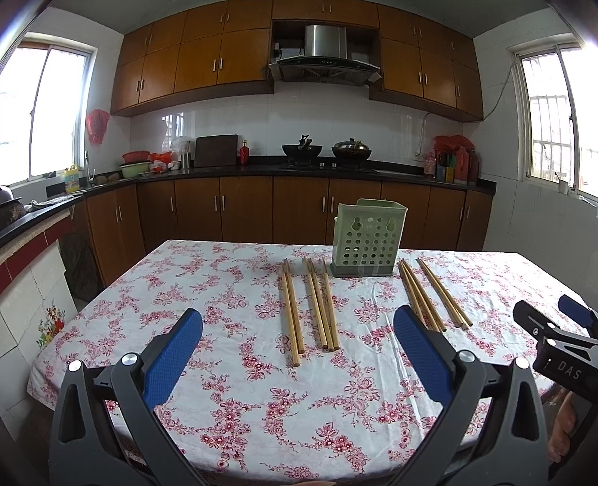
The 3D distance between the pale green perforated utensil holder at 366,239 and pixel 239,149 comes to 184.8 cm.
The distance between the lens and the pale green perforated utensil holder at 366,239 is 40.9 cm.
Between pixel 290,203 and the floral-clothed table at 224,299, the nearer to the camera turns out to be the floral-clothed table at 224,299.
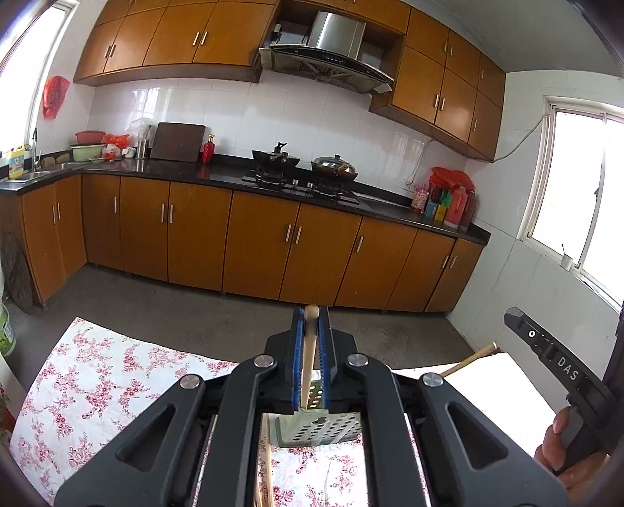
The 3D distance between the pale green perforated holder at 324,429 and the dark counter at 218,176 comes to 134.7 cm.
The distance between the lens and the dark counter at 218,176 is 127.5 cm.
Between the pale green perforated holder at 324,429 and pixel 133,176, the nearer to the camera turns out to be the pale green perforated holder at 324,429.
